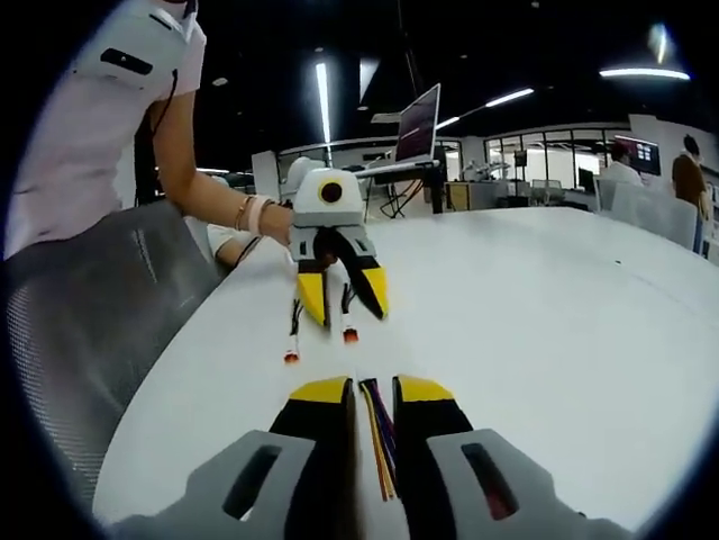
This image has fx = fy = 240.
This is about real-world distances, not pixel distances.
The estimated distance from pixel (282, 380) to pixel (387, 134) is 614 centimeters.
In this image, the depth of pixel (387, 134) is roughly 512 centimeters.
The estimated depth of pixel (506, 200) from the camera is 427 centimeters.
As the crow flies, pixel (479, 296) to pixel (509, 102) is 556 centimeters.
